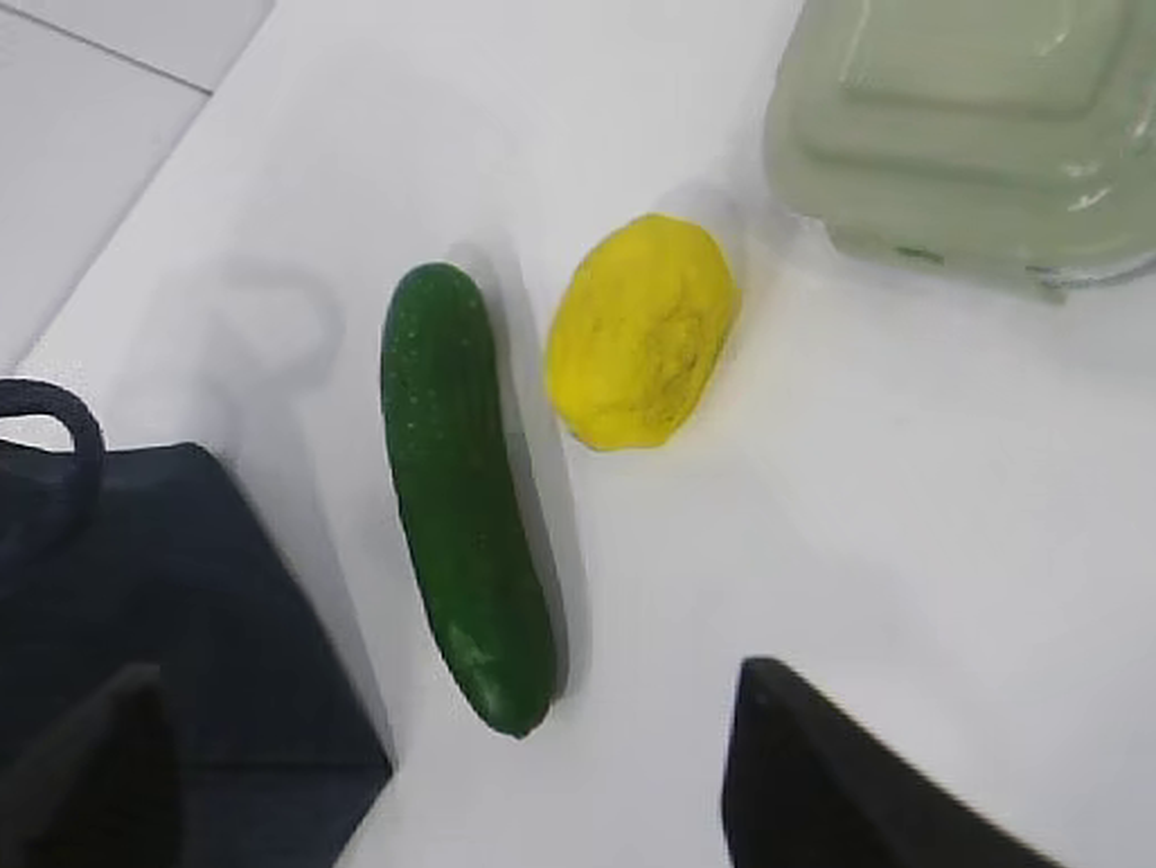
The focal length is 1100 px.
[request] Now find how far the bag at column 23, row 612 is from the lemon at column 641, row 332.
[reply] roughly 21.3 centimetres
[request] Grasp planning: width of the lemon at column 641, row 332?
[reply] roughly 4.8 centimetres
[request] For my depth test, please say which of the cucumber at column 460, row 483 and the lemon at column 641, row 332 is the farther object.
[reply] the cucumber
